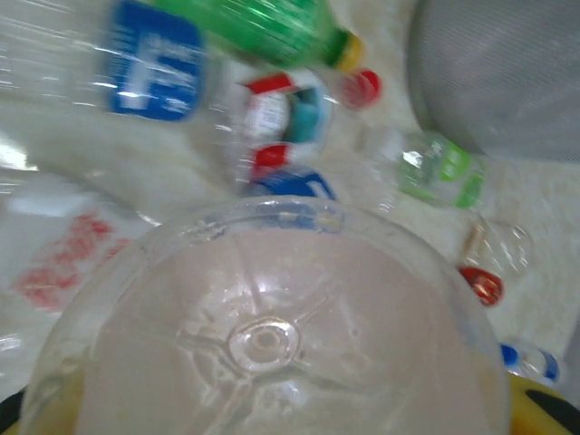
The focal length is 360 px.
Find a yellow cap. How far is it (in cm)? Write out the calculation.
Location: (351, 58)
Edges: (344, 71), (358, 38)
Size in the image = sqrt((358 - 344)^2 + (71 - 38)^2) = 36 px
Actual size: about 2.8 cm
Distance = focal length * actual size / size in the image = 360 * 2.8 / 36 = 28.0 cm
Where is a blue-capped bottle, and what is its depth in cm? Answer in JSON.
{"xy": [120, 56], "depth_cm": 18.3}
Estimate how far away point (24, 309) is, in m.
0.227
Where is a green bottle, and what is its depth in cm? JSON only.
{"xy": [288, 33], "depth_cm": 24.2}
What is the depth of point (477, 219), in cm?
47.9
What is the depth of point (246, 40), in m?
0.241
